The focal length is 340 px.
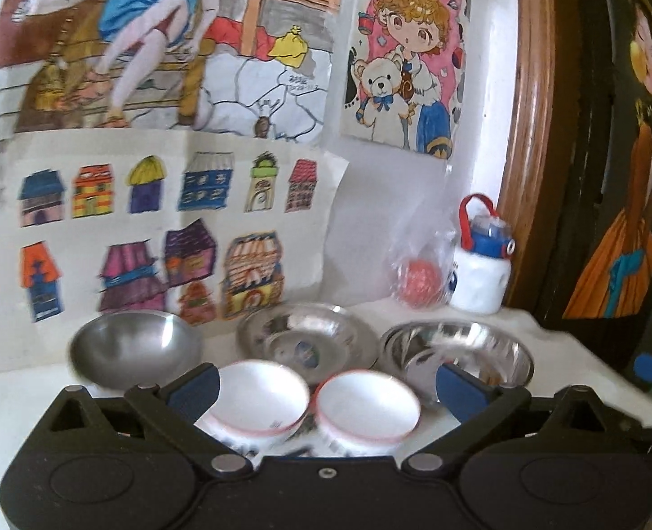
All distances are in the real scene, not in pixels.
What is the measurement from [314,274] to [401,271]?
147mm

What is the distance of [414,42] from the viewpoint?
40.5 cm

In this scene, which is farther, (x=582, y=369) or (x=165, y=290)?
(x=582, y=369)

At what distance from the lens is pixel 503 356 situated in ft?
1.139

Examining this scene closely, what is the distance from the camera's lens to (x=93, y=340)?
25.4cm

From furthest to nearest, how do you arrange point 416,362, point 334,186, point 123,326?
point 334,186, point 416,362, point 123,326

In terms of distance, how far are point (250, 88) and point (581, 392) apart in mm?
356

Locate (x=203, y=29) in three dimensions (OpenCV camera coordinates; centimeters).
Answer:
(-11.8, -23.1, 25.3)

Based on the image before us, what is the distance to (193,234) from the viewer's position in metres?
0.329

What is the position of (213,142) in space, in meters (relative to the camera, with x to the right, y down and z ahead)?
(-0.111, -0.123, 0.307)

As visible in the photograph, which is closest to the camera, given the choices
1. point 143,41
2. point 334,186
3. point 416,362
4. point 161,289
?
point 143,41

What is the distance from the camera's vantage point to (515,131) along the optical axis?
1.666ft

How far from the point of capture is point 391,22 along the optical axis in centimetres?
37.1

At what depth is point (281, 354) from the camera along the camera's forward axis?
0.363 meters

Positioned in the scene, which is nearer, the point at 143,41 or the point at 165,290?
the point at 143,41

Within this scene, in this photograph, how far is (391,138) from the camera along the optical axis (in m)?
0.445

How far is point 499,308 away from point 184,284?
0.491 meters

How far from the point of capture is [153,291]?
31.9 cm

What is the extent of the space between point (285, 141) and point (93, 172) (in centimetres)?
20.5

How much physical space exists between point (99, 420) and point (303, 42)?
385 mm

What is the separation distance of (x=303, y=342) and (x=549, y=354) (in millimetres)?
365

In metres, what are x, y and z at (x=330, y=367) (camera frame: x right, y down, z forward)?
(0.004, 0.110, 0.354)

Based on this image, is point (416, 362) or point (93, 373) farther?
point (416, 362)
